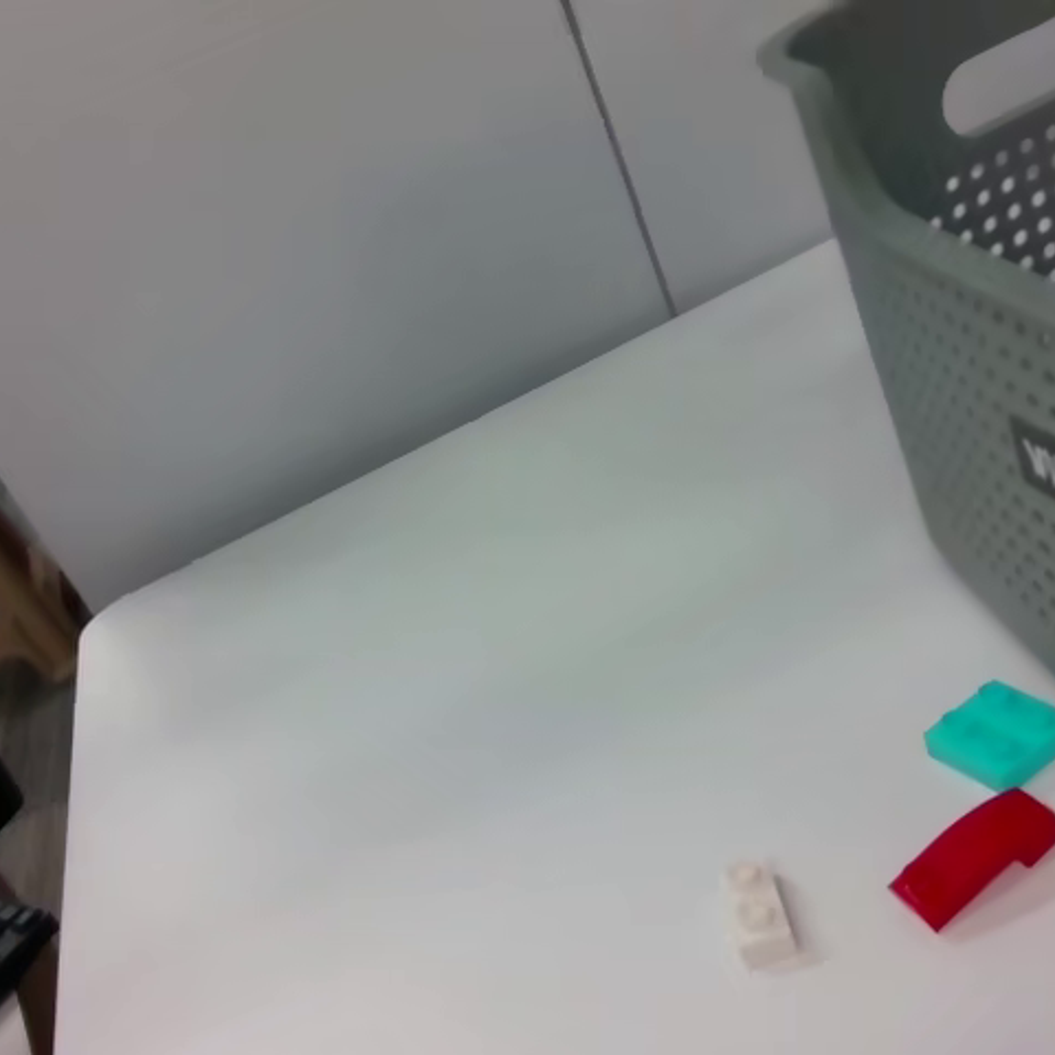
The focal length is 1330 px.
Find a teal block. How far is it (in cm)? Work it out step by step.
Position in the image: (1001, 735)
Edge pixels: (960, 770), (1043, 701)
Apparent size = √((1043 - 960)² + (770 - 701)²) = 108 px
Physical size ≈ 3.2 cm
Depth = focal length · physical size / apparent size = 1330 · 3.2 / 108 = 39.4 cm
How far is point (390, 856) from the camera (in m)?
0.473
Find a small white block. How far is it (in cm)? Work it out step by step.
Position in the image: (761, 935)
Edge pixels: (727, 924), (782, 906)
Apparent size = √((782 - 727)² + (924 - 906)²) = 58 px
Physical size ≈ 1.6 cm
Depth = focal length · physical size / apparent size = 1330 · 1.6 / 58 = 36.7 cm
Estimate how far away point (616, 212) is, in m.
0.737
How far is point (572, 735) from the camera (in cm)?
48.7
